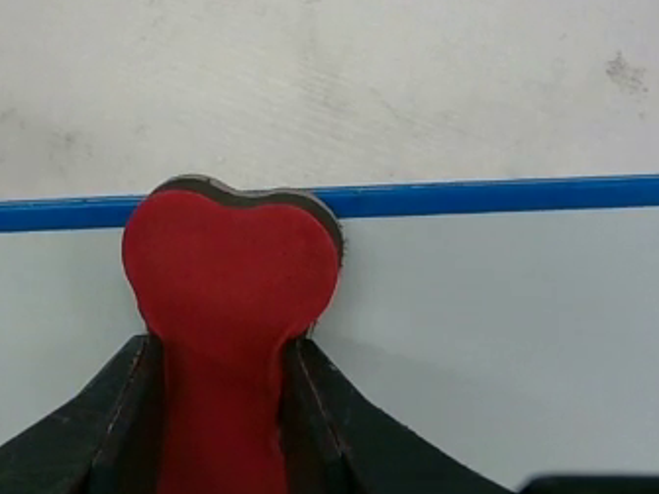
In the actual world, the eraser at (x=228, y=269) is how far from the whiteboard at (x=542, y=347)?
Close to 68 millimetres.

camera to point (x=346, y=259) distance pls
Point (x=346, y=259) sits about 150 millimetres away.

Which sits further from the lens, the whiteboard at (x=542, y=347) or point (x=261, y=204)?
Farther: the whiteboard at (x=542, y=347)

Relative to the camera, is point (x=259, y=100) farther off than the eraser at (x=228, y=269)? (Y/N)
Y

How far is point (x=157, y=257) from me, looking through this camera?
It's roughly 132 millimetres from the lens.

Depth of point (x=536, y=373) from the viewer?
Roughly 164 millimetres.

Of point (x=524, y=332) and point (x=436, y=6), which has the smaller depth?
Point (x=524, y=332), I think.

